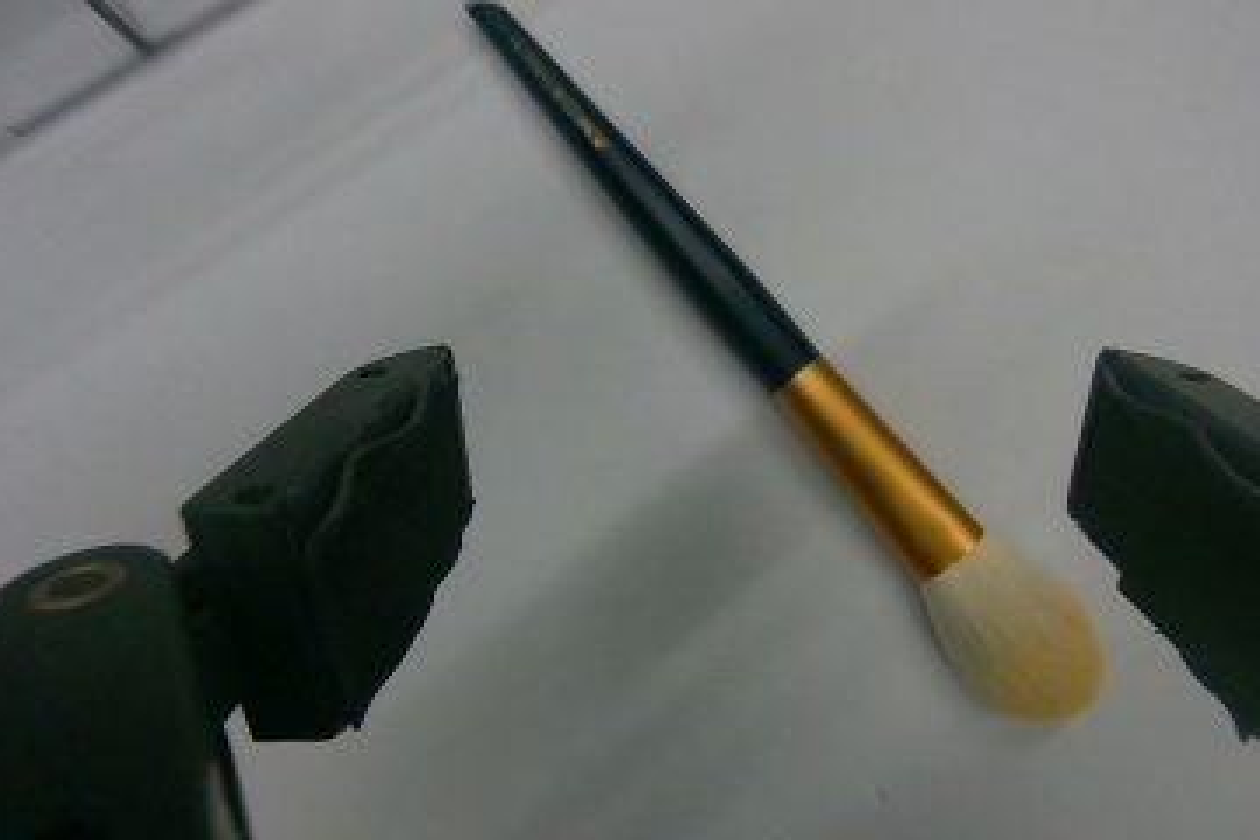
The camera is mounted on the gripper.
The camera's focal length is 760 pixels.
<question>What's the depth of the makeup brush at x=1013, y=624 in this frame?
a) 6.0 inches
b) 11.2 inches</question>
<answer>a)</answer>
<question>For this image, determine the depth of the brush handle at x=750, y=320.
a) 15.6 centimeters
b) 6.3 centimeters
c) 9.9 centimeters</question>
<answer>a)</answer>
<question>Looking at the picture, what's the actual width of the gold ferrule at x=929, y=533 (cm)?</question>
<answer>1.5 centimeters</answer>
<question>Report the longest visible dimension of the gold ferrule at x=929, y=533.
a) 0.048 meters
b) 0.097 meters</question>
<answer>a)</answer>
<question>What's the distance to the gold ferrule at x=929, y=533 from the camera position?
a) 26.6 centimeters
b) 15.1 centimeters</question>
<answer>b)</answer>
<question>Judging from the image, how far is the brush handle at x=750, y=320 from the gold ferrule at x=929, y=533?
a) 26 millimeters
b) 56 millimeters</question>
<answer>b)</answer>
